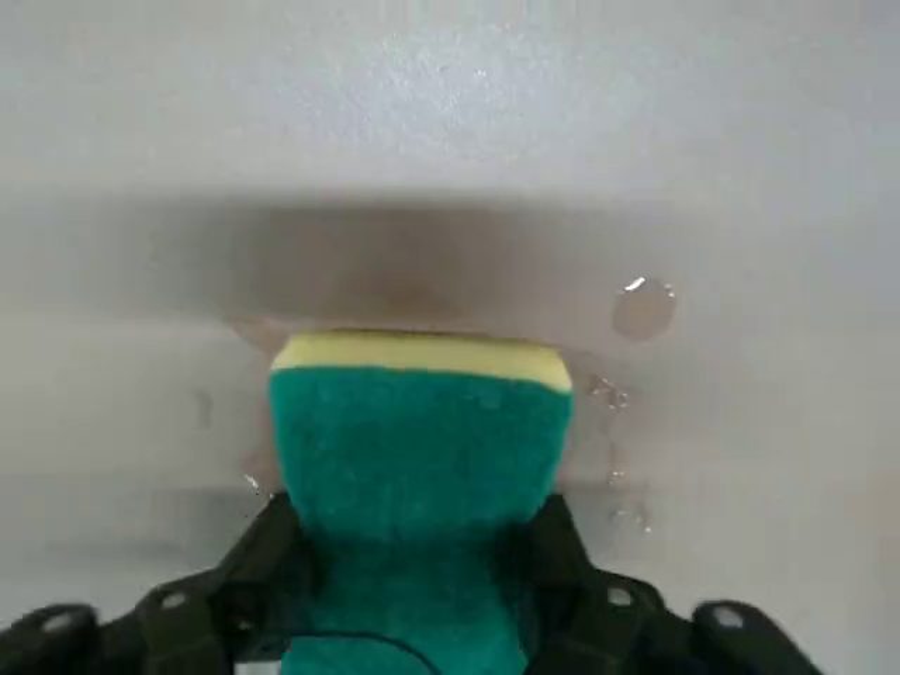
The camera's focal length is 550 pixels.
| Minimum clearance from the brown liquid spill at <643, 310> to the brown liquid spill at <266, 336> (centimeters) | 8.7 |
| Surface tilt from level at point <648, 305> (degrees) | 0 |
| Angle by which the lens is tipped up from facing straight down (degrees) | 17 |
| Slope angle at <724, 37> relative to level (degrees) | 0 |
